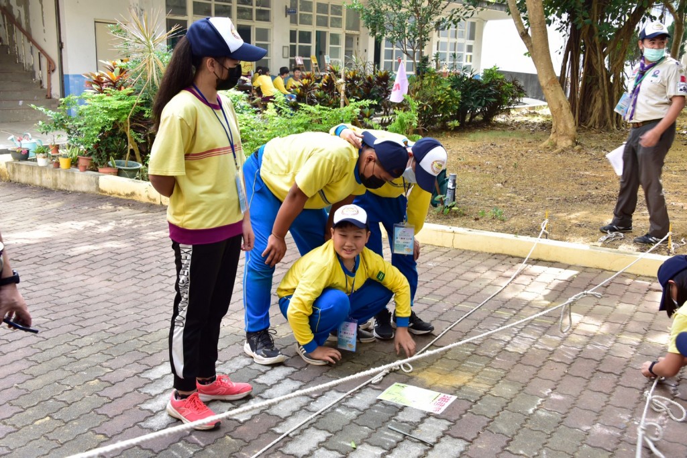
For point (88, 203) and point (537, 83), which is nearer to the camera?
point (88, 203)

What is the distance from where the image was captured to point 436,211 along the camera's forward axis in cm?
729

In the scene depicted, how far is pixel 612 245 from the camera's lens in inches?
240

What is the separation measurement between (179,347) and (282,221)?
91 centimetres

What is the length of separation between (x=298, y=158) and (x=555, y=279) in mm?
2986

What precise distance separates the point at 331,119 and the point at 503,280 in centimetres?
307

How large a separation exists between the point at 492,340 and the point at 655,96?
3.14 meters

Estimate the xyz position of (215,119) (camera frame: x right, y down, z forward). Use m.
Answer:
(-0.62, -0.53, 3.05)

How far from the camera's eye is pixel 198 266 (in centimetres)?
308

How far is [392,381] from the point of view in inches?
149

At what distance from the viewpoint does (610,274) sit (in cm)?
570

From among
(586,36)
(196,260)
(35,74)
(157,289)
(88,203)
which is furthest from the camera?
(35,74)

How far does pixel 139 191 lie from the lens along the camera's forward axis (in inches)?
325

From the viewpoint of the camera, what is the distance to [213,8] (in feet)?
56.1

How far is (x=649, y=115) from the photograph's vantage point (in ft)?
19.6

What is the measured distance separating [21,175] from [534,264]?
296 inches

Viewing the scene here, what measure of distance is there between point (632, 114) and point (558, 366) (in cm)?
321

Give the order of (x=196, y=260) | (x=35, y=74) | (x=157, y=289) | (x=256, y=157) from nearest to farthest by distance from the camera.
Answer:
(x=196, y=260), (x=256, y=157), (x=157, y=289), (x=35, y=74)

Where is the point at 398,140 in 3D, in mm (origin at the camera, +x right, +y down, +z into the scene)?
(333, -531, 3805)

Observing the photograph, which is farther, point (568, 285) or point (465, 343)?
point (568, 285)

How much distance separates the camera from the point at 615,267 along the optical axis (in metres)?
5.76

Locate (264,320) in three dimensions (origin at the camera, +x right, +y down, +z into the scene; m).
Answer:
(-0.50, 0.58, 4.01)
